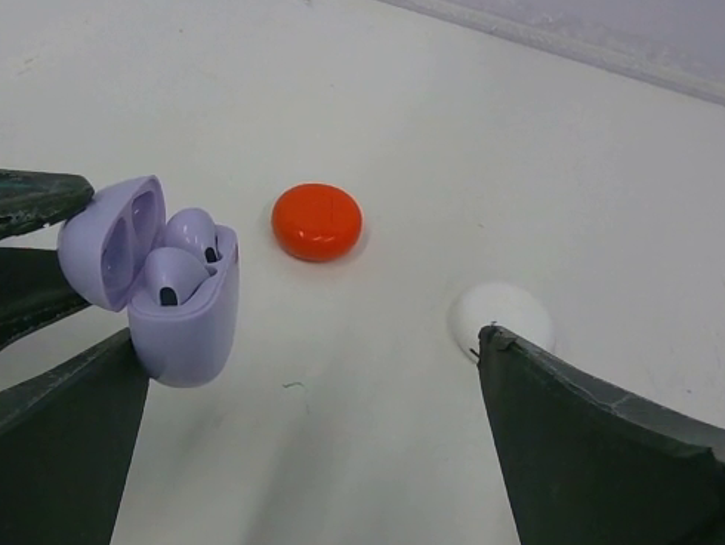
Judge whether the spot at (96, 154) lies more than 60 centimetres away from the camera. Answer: no
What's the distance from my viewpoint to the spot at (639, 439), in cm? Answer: 8.0
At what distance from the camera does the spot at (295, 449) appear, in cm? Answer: 23.9
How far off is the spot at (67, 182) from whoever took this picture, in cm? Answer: 12.7
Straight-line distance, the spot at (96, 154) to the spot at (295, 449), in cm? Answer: 21.5
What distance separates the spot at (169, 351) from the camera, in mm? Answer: 127
